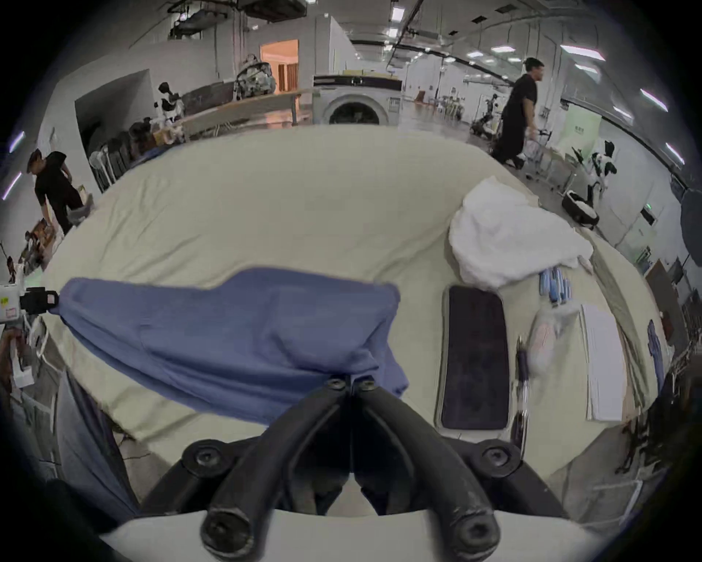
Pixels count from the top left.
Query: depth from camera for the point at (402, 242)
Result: 27.8 cm.
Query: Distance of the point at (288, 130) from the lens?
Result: 67.9 cm.
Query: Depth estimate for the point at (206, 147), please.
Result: 63.1 cm.
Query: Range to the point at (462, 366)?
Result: 17.3 cm.
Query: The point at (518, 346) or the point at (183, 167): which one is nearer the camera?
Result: The point at (518, 346).
